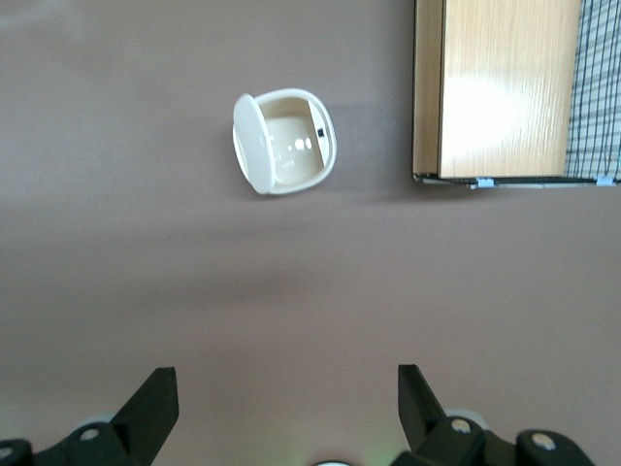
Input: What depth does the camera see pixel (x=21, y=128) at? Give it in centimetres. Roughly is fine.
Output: 63 cm
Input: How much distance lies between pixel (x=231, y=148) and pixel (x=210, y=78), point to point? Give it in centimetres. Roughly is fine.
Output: 12 cm
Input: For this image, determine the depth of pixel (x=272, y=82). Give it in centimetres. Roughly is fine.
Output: 60 cm
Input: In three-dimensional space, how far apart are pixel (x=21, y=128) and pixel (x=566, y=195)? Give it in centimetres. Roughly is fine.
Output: 93 cm
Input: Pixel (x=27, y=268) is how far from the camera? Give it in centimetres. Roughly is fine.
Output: 68 cm
